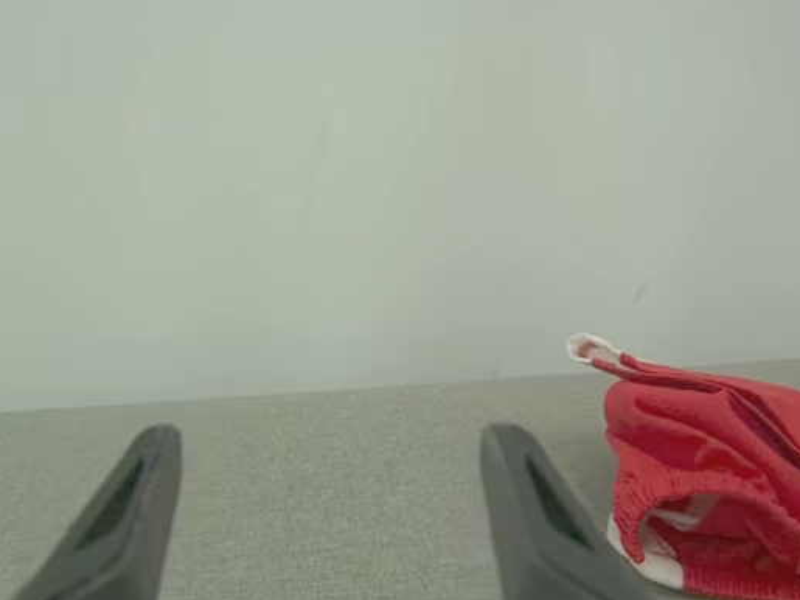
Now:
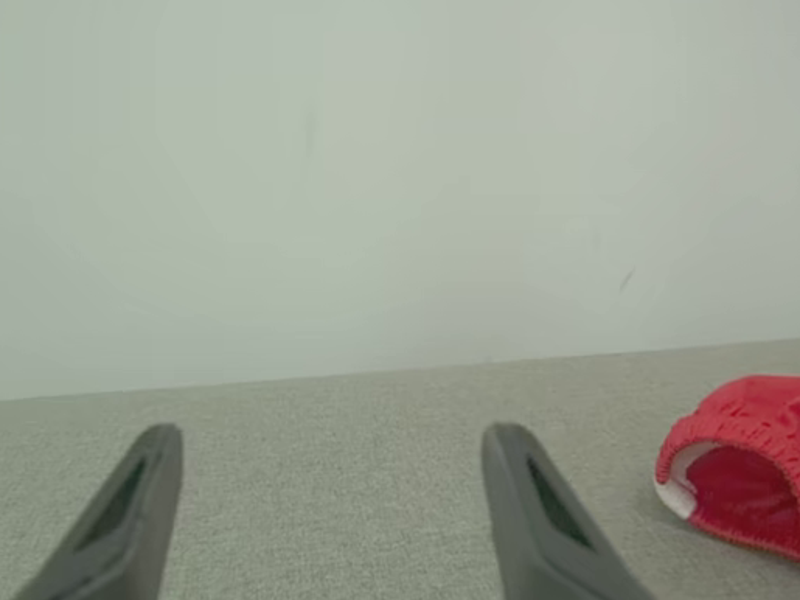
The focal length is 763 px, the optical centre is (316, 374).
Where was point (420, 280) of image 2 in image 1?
[428, 292]
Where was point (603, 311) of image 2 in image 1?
[613, 326]
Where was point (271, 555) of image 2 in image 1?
[281, 586]
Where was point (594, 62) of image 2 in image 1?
[608, 74]
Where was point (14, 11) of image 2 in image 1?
[19, 14]
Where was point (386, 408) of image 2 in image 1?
[397, 427]
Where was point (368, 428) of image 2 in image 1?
[380, 449]
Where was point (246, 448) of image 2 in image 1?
[253, 469]
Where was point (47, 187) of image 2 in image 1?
[50, 194]
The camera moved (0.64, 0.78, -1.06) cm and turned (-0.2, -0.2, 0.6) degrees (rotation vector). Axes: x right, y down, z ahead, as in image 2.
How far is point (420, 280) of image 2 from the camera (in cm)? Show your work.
Match in image 1: (428, 292)
Lens distortion: small
With the camera's turn undone = (428, 292) rotated by (0.2, 0.2, -0.6) degrees = (430, 288)
Disparity in x = 430 - 420 = 10 px
Pixels from centre = 430 - 316 = 114 px
Depth = (focal length · move right - pixels from centre · move ahead) / disparity = (763 · 0.64 - 114 · (-1.06)) / 10 = (488.32 - (-120.84)) / 10 = 609.16 / 10 = 60.9 cm
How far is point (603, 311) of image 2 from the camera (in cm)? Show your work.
Match in image 1: (613, 326)
Lens distortion: small
With the camera's turn undone = (613, 326) rotated by (0.2, 0.2, -0.6) degrees = (616, 320)
Disparity in x = 616 - 603 = 13 px
Pixels from centre = 616 - 316 = 300 px
Depth = (focal length · move right - pixels from centre · move ahead) / disparity = (763 · 0.64 - 300 · (-1.06)) / 13 = (488.32 - (-318)) / 13 = 806.32 / 13 = 62.0 cm
